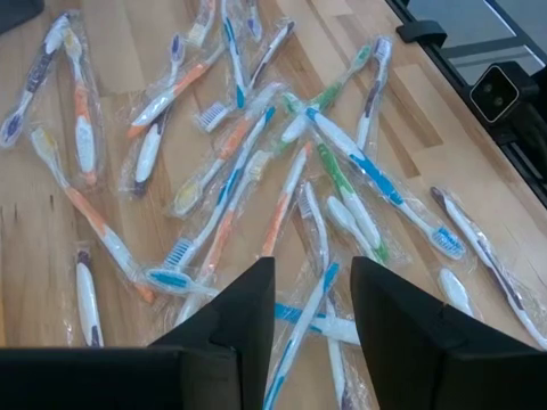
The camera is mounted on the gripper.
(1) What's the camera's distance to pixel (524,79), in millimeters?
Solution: 336 mm
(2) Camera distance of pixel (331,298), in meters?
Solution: 0.267 m
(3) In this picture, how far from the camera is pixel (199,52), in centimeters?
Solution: 39.5 cm
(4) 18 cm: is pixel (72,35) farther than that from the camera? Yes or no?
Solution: yes
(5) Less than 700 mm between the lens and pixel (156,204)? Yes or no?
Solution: yes
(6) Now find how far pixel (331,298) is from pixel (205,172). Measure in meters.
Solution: 0.149 m
